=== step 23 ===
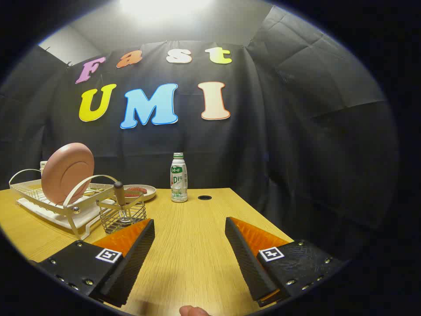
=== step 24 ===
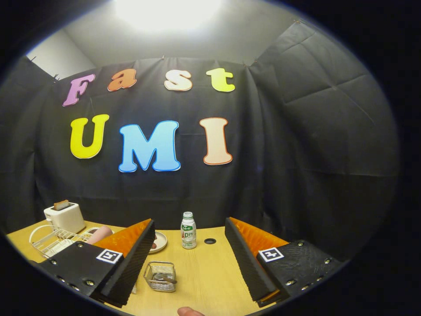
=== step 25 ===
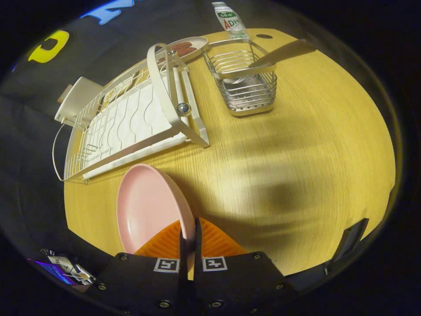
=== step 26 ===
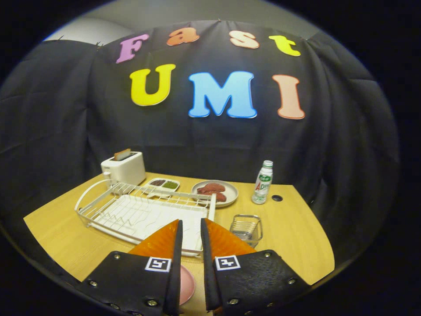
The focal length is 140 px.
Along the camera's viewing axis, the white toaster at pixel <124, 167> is 53.2 centimeters out.
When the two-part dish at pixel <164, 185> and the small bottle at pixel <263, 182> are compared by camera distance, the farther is the two-part dish.
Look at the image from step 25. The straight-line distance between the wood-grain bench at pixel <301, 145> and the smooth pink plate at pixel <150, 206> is 22.6 centimeters.
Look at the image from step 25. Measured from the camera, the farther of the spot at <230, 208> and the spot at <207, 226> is the spot at <230, 208>.
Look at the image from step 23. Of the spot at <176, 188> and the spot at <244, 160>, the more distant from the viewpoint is the spot at <244, 160>.
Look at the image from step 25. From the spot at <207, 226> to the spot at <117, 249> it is 25.8 centimeters.
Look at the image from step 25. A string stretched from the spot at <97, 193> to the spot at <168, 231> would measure 29.8 centimeters.
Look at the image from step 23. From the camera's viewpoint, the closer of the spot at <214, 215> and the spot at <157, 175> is the spot at <214, 215>.
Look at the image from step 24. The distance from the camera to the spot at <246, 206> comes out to 79.1 centimeters.
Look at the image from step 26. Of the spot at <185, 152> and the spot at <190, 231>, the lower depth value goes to the spot at <190, 231>.
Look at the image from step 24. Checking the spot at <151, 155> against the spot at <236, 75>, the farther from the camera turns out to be the spot at <236, 75>.
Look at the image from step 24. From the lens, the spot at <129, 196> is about 65.1 centimeters away.
